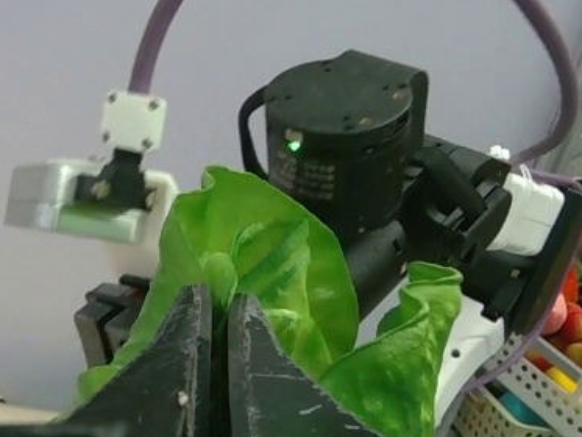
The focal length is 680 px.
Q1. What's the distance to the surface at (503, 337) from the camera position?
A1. 0.551 meters

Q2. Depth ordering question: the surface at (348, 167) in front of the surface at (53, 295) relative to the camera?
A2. yep

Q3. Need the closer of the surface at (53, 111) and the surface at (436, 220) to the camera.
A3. the surface at (436, 220)

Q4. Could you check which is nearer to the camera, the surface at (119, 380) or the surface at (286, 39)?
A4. the surface at (119, 380)

